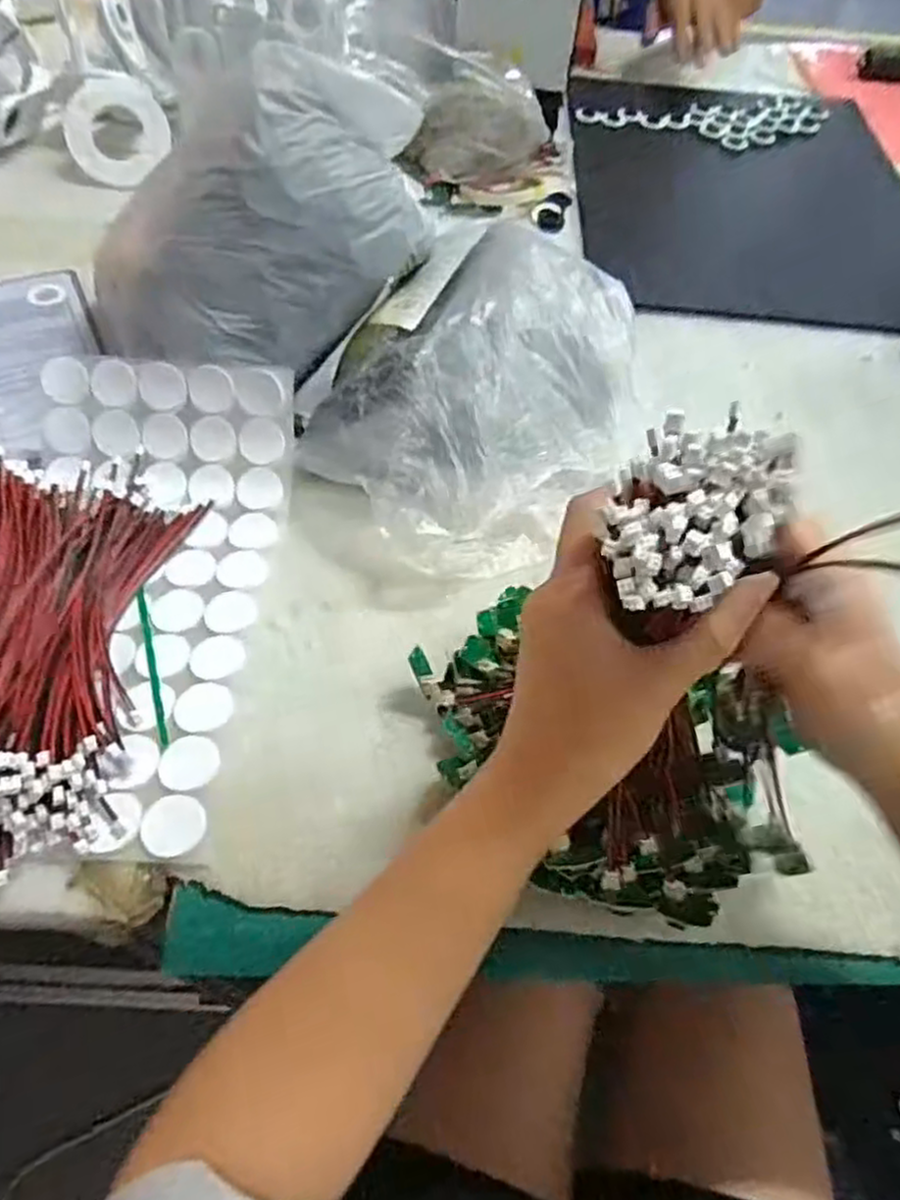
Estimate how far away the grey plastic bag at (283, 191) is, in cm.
48.6
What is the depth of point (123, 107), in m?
0.687
